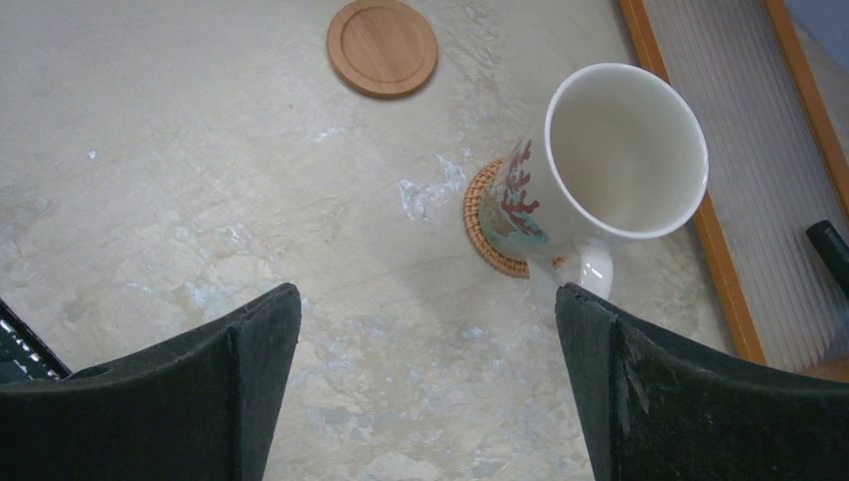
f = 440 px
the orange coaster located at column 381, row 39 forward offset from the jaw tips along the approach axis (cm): 27.2
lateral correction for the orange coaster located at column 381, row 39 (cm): left 4.0
